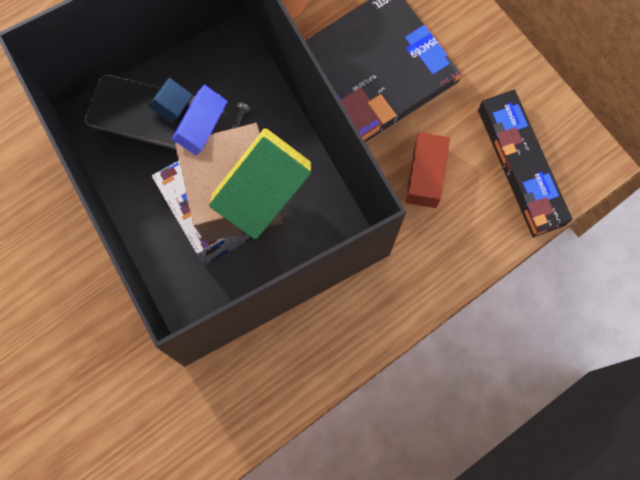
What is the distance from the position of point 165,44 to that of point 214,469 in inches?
22.17

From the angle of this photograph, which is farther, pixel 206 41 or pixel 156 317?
pixel 206 41

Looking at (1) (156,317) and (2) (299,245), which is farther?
(2) (299,245)

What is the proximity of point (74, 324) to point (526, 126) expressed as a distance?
63.8 centimetres

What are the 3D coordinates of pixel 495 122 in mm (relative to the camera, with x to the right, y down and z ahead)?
(230, -154, 1207)

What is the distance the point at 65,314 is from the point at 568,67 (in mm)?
971

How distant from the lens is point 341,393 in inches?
45.74

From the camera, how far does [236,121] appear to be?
1.226 m

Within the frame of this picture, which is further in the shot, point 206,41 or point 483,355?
point 483,355

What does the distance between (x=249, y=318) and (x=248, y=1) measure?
425 mm

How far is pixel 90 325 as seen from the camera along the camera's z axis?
3.869 ft

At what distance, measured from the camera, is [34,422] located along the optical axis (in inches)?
45.31

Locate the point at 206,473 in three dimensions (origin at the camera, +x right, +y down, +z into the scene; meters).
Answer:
(-0.140, 0.288, 1.138)

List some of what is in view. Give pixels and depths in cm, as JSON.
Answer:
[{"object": "box", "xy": [524, 163], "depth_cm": 119.5}, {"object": "cube", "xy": [170, 100], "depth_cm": 111.9}]

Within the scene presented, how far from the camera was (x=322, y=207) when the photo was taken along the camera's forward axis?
1.214 m

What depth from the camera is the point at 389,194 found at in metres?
1.003

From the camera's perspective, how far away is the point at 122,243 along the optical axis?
1.174 meters

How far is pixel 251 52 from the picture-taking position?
1.263 m
